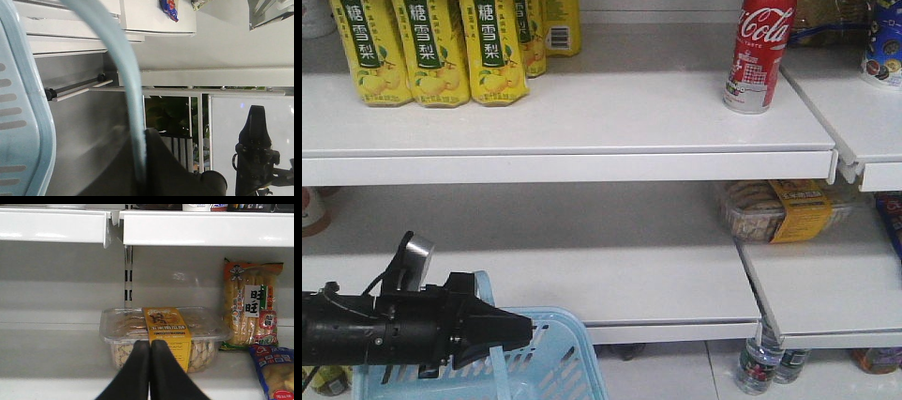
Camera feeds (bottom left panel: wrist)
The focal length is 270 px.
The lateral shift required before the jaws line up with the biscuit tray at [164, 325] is 30 mm to the right.
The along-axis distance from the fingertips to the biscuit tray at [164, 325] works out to 345 mm.
